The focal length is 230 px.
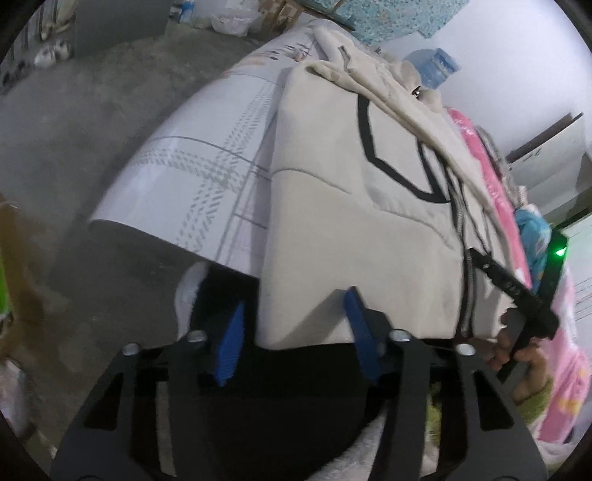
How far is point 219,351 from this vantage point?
6.9 cm

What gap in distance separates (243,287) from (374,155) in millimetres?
158

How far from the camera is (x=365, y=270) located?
13.1 cm

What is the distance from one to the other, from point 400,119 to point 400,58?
1994mm

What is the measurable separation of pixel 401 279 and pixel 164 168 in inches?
6.35

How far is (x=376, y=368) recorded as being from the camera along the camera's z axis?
66mm

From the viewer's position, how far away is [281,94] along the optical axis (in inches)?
6.56

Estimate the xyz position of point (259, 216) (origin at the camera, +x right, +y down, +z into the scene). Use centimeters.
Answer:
(-1.9, -1.3, 12.1)

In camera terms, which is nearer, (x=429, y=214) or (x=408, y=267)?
(x=408, y=267)

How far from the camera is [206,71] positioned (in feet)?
2.620

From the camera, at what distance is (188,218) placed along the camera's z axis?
0.103 m

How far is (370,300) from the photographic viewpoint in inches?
4.96

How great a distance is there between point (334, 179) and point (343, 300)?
0.252 ft

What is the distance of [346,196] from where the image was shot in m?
0.146

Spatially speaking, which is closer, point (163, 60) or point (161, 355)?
point (161, 355)

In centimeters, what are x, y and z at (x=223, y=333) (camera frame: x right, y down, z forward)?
(-2.7, 3.4, 7.7)

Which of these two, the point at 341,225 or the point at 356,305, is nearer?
the point at 356,305

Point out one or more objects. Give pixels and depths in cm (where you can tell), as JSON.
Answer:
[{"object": "jacket", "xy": [354, 221], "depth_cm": 14.0}, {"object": "concrete floor", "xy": [70, 127]}, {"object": "pale patterned bedsheet", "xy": [206, 153], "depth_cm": 11.9}]
